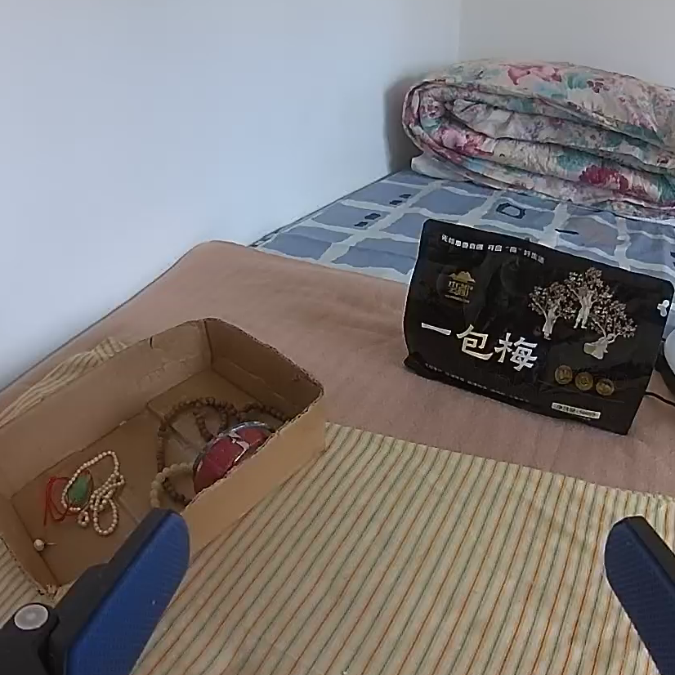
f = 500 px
Question: teleop here, will the black bag at pixel (513, 319) fit between the pads at 7 centimetres open? True or false?
Answer: false

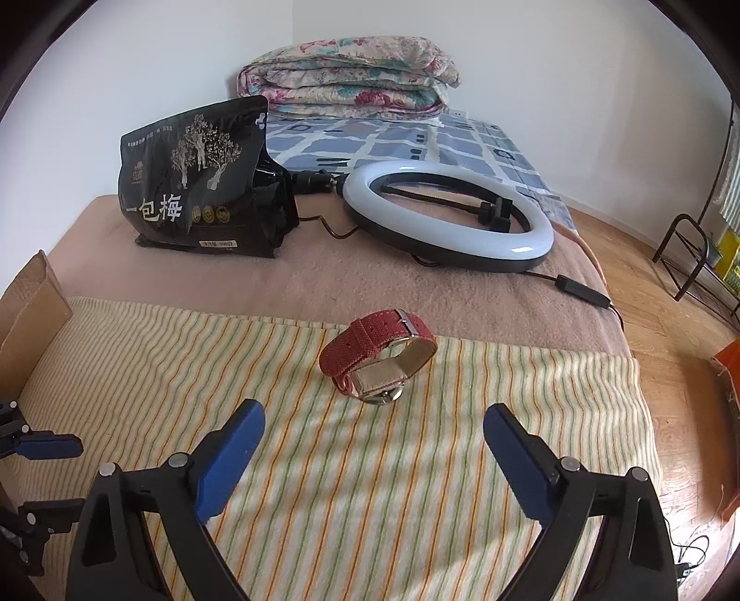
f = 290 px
Question: teleop here, will the red-strapped watch at pixel (348, 359) fit between the pads at 7 centimetres open? True or false?
Answer: true

